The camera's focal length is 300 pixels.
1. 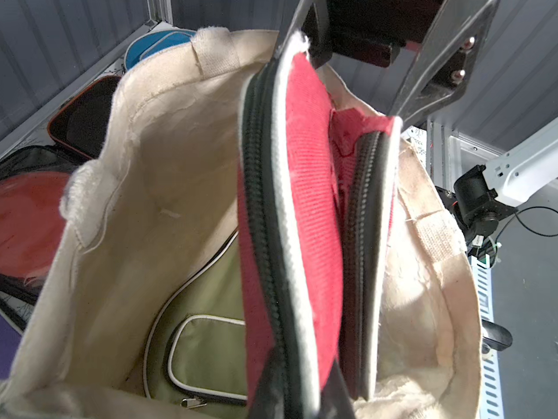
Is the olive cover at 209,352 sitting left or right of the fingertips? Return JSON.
{"result": "left"}

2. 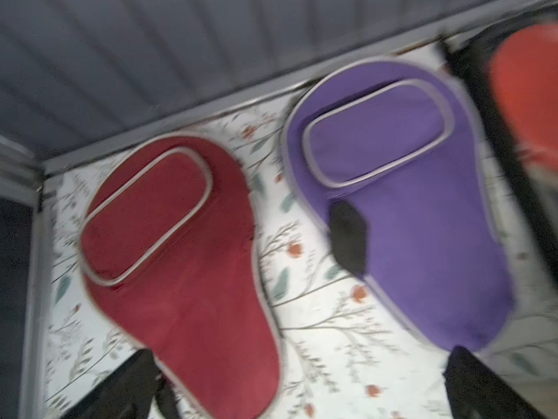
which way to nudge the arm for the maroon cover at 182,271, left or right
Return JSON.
{"result": "left"}

